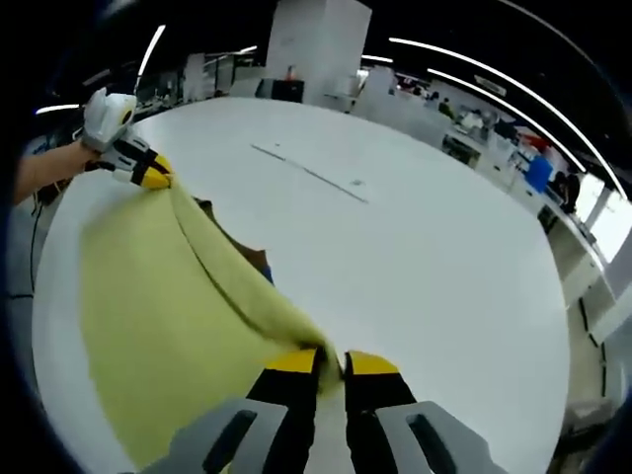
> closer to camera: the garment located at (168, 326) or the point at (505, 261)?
The garment located at (168, 326).
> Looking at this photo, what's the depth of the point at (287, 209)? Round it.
24 cm.
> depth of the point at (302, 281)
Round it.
18 cm.
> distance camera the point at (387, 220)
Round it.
26 cm.
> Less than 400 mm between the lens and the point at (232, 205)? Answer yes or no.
Yes.
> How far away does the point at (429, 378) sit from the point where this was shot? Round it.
13 cm.
